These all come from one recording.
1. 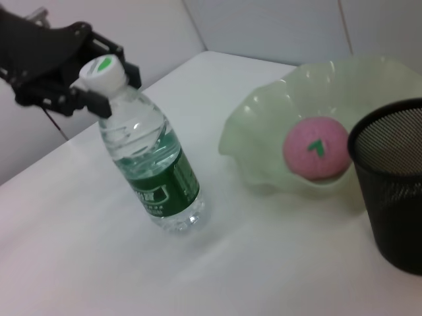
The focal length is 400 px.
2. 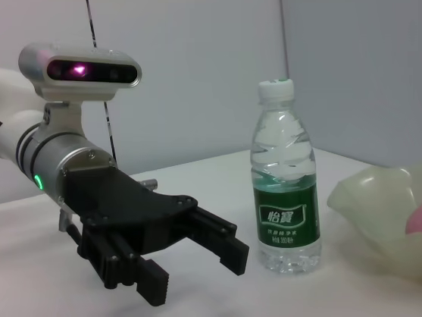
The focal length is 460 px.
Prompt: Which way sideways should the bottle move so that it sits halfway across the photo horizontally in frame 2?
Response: Left

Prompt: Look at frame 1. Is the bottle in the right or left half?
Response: Left

